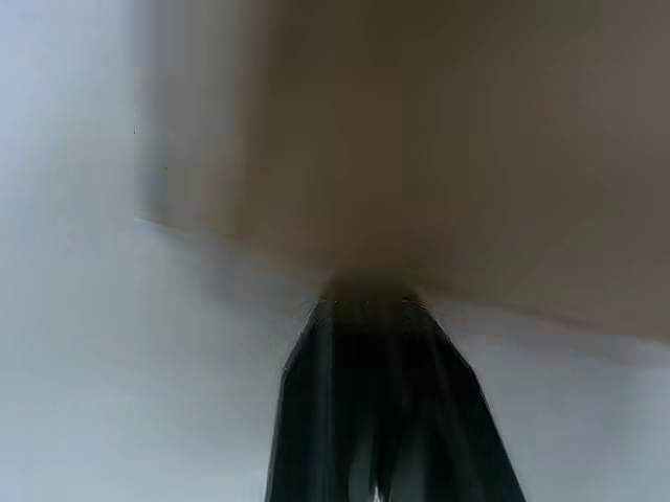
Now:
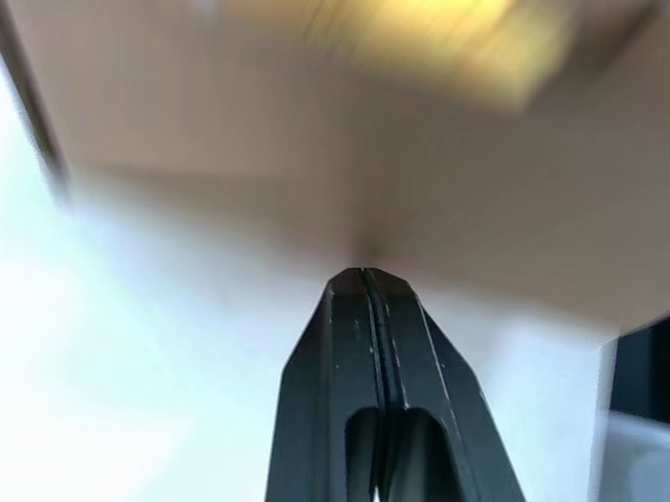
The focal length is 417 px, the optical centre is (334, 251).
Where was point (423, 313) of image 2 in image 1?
on the gripper
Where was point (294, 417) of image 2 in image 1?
on the gripper
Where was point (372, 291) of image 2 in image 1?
on the gripper
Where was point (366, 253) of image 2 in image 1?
moved
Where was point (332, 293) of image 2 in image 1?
on the gripper
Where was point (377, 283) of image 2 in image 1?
on the gripper
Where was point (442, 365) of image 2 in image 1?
on the gripper
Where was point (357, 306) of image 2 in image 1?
on the gripper
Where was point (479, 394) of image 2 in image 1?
on the gripper
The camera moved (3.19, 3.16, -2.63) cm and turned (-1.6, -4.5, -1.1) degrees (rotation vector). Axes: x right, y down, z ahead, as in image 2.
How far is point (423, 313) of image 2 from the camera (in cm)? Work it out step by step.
Match in image 1: it moves with the camera, so can't triangulate
Depth ≈ 7.2 cm
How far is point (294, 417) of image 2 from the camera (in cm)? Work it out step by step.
Match in image 1: it moves with the camera, so can't triangulate
Depth ≈ 5.8 cm
